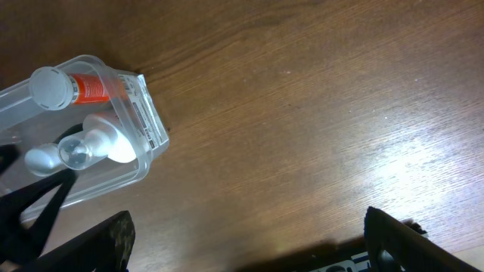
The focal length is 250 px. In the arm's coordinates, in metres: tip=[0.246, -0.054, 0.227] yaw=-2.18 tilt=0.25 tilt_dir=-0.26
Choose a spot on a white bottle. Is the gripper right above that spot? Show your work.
White bottle: pixel (101, 142)
Going straight down, the gripper lands at: (256, 126)
Error right in the image: about -0.137 m
Error up in the image: about 0.003 m
Image right, in the arm's axes = (cos(yaw), sin(yaw)) = (cos(-2.18), sin(-2.18)) = (-0.572, -0.820)
Image up, in the arm's axes = (-sin(yaw), cos(yaw)) = (0.820, -0.572)
Move = error right * image right + error up * image up = -0.137 * (-0.572, -0.820) + 0.003 * (0.820, -0.572) = (0.081, 0.111) m
Target = tip + move = (0.246, -0.054) + (0.081, 0.111) = (0.327, 0.057) m
Distance to move = sqrt(0.081^2 + 0.111^2) = 0.137 m
Lined up (within 0.02 m)? 0.137 >= 0.02, so no
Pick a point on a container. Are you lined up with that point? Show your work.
Container: pixel (38, 125)
Going straight down, the gripper lands at: (256, 126)
Error right in the image: about -0.321 m
Error up in the image: about -0.003 m
Image right, in the arm's axes = (cos(yaw), sin(yaw)) = (cos(-2.18), sin(-2.18)) = (-0.572, -0.820)
Image up, in the arm's axes = (-sin(yaw), cos(yaw)) = (0.820, -0.572)
Move = error right * image right + error up * image up = -0.321 * (-0.572, -0.820) + (-0.003) * (0.820, -0.572) = (0.181, 0.265) m
Target = tip + move = (0.246, -0.054) + (0.181, 0.265) = (0.427, 0.211) m
Distance to move = sqrt(0.181^2 + 0.265^2) = 0.321 m
Lined up (within 0.02 m)? 0.321 >= 0.02, so no
